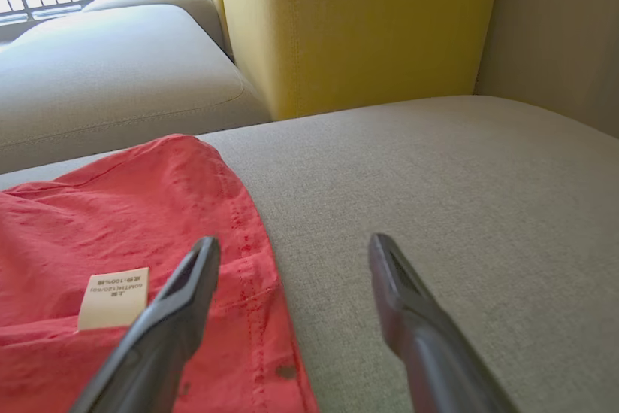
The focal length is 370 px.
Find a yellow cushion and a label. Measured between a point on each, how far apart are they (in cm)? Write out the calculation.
Yellow cushion: pixel (355, 3), depth ~ 46.0 cm
Label: pixel (113, 299), depth ~ 15.8 cm
Offset across the image ~ 34.0 cm
Depth offset = 46.0 - 15.8 = 30.2 cm
Distance = sqrt(offset across the image**2 + depth offset**2) = sqrt(34.0**2 + 30.2**2) = 45.5 cm
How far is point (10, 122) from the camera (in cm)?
50.3
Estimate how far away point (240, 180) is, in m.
0.242
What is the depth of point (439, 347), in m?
0.068
